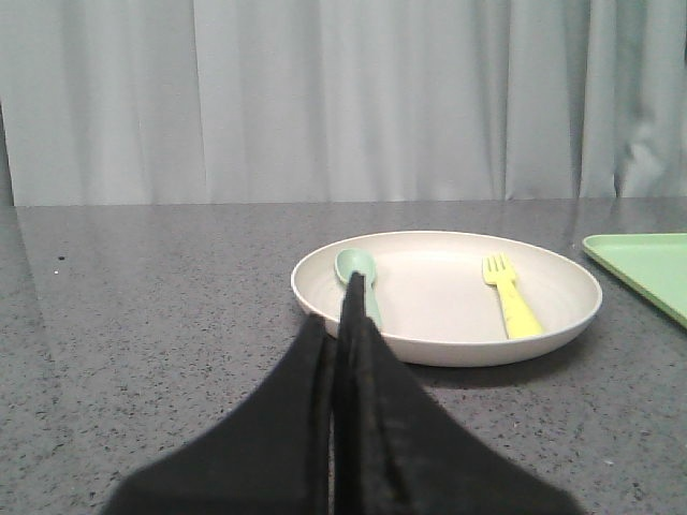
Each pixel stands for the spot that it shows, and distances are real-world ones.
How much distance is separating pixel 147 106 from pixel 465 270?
51.9cm

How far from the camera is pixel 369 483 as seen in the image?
7.0 centimetres

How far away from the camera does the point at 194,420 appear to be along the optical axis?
0.285 meters

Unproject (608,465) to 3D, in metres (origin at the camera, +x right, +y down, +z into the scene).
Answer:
(0.123, 0.108, 0.247)

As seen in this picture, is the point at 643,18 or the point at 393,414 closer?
the point at 393,414

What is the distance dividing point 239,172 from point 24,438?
537 millimetres

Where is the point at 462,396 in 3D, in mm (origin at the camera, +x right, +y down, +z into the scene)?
(68, 94, 304)

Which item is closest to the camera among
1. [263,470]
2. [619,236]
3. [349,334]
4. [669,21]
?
[263,470]

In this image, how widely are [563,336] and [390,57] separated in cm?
52.2

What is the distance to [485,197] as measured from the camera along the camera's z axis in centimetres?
79.0

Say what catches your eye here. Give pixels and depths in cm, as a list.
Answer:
- pale-yellow fork [510,302]: 39.4 cm
- grey-green spoon [352,260]: 46.5 cm

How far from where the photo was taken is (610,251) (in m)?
0.537

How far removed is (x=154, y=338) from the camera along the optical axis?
1.238 feet

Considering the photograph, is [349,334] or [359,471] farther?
[349,334]

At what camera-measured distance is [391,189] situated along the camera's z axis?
784 mm

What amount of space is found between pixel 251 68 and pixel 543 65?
40.5 centimetres

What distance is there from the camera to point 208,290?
462 millimetres

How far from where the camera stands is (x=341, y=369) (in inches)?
4.51
